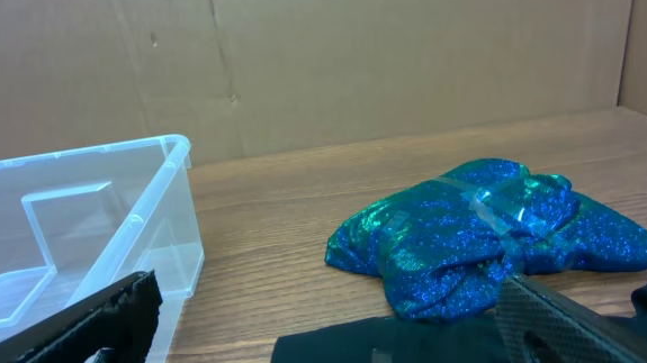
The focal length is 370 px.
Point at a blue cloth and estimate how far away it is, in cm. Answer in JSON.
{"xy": [494, 221], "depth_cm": 31.4}
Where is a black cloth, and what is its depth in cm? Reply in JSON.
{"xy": [389, 339], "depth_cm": 26.0}
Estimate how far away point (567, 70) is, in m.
0.63
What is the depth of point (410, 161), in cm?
56.0
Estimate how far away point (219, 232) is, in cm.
45.3
